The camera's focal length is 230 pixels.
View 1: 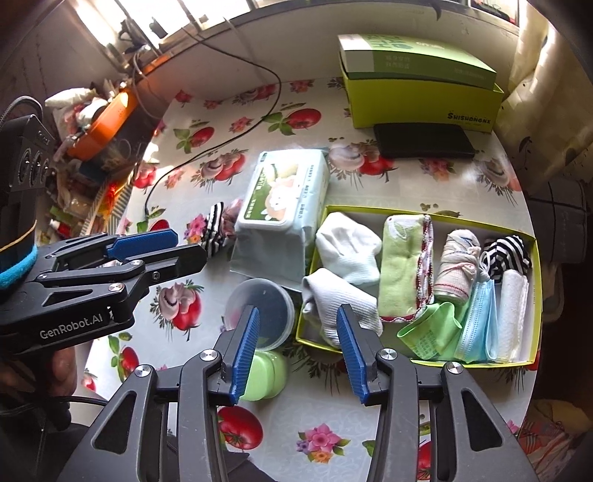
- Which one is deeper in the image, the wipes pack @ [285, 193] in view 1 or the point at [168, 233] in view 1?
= wipes pack @ [285, 193] in view 1
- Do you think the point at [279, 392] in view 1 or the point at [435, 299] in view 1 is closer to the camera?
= point at [435, 299] in view 1
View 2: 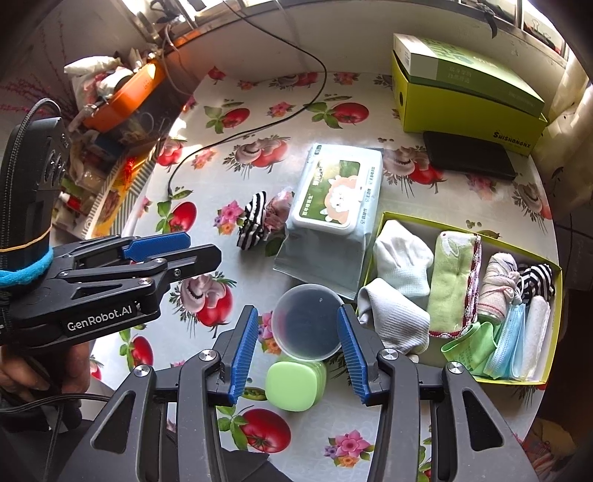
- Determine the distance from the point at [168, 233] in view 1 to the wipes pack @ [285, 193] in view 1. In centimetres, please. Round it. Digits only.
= 13
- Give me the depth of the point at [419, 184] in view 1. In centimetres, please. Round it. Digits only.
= 27
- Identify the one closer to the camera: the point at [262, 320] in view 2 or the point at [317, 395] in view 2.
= point at [317, 395] in view 2
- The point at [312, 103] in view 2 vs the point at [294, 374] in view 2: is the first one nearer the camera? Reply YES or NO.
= NO
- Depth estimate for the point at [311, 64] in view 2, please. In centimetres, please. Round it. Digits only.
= 38
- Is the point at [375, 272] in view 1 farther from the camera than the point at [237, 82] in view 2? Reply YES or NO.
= NO
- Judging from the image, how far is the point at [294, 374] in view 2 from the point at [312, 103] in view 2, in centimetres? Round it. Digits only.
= 45
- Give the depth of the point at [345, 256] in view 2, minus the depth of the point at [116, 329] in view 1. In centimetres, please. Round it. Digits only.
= 14
